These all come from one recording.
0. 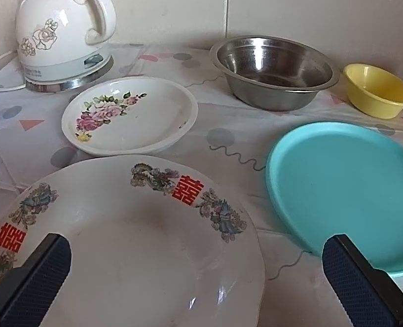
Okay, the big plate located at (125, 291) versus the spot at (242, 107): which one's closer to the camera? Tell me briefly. Looks like the big plate located at (125, 291).
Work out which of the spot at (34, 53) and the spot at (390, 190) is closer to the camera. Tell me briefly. It's the spot at (390, 190).
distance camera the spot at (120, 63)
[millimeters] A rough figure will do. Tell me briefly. Somewhere near 464 mm.
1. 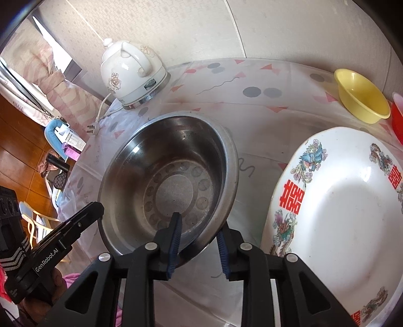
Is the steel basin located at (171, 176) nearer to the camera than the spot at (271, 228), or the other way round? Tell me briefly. The spot at (271, 228) is closer.
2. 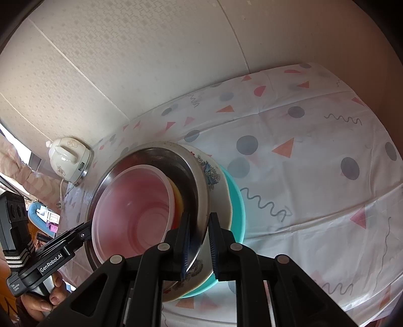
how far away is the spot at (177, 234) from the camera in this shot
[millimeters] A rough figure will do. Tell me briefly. It's roughly 92 mm from the lens.
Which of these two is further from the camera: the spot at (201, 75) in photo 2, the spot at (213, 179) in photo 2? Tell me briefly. Farther: the spot at (201, 75) in photo 2
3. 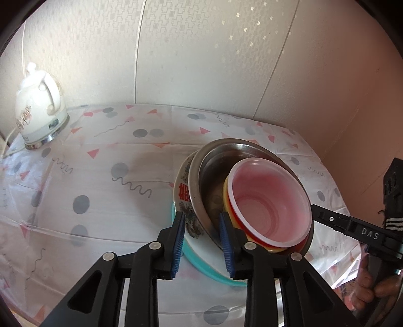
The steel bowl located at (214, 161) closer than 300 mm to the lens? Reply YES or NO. YES.
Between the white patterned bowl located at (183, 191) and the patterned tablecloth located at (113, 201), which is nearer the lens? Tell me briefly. The white patterned bowl.
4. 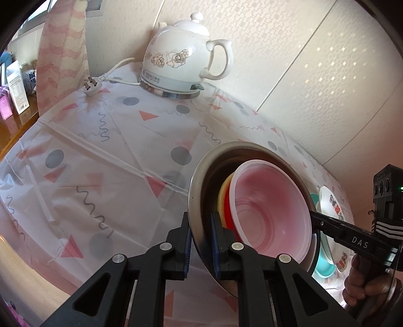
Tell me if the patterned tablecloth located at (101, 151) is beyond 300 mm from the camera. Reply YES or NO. NO.
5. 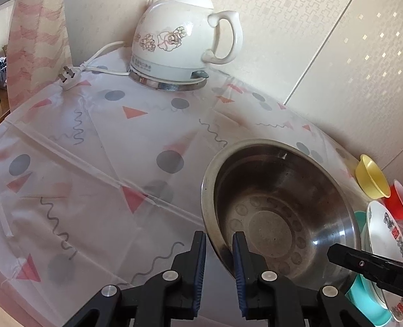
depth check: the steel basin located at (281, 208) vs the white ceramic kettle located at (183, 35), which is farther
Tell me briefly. The white ceramic kettle sits farther back.
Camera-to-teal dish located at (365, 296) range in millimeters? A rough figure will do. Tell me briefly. Maybe 138 mm.
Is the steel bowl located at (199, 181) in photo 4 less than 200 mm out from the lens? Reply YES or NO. YES.
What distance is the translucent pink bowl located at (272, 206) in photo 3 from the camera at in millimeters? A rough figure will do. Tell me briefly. 188 mm.
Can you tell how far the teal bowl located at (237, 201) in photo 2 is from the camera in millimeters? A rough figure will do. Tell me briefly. It's 163 mm away.
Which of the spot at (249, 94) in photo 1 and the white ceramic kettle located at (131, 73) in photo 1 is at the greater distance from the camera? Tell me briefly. Probably the white ceramic kettle located at (131, 73) in photo 1.
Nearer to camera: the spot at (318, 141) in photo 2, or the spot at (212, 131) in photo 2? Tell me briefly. The spot at (318, 141) in photo 2 sits closer.
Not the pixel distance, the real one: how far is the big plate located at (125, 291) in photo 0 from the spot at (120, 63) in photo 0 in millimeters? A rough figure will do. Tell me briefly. Somewhere around 375 mm.
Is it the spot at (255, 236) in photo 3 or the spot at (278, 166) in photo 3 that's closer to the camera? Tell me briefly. The spot at (255, 236) in photo 3.
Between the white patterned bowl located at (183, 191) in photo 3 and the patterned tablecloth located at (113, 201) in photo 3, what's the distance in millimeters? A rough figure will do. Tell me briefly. I'd say 113 mm.
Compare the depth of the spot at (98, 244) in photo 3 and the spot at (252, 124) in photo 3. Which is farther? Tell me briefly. It's the spot at (252, 124) in photo 3.
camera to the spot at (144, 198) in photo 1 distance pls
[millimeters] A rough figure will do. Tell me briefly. 193 mm from the camera.
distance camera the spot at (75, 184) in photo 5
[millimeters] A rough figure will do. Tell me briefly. Its depth is about 167 mm.
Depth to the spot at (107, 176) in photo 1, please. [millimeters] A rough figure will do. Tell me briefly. Close to 176 mm.
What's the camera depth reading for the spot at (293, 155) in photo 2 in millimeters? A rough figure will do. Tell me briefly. 167 mm.
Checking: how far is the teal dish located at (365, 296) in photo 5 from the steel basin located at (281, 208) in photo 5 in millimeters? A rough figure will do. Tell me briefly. Roughly 168 mm.
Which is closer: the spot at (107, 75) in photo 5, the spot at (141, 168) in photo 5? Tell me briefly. The nearer one is the spot at (141, 168) in photo 5.
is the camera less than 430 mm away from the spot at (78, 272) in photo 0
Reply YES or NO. YES.
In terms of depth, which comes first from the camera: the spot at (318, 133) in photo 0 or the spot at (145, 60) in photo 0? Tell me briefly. The spot at (318, 133) in photo 0 is in front.
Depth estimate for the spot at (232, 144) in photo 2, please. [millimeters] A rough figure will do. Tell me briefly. The depth is 217 mm.
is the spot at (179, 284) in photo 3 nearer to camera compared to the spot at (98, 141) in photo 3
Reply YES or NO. YES.
